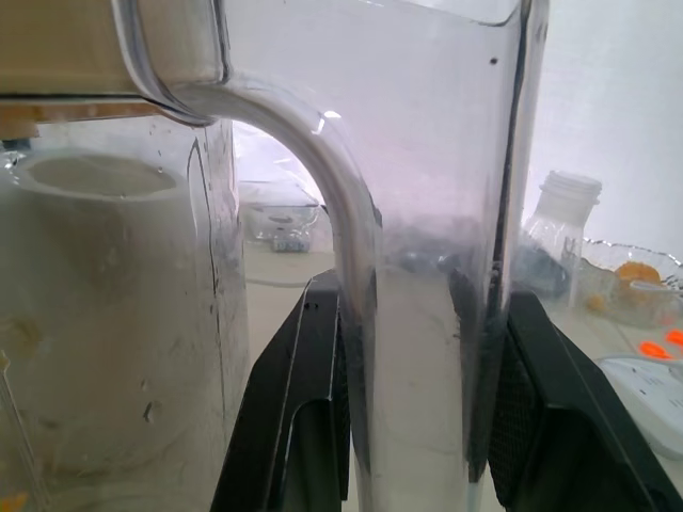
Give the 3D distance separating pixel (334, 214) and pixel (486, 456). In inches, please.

2.0 inches or so.

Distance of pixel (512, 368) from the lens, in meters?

The depth is 0.065 meters.

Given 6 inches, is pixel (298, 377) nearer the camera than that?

yes

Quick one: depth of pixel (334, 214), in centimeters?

About 6.4 centimeters.

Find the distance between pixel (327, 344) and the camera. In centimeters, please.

It's 6.7 centimeters away.

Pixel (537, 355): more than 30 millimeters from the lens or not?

yes

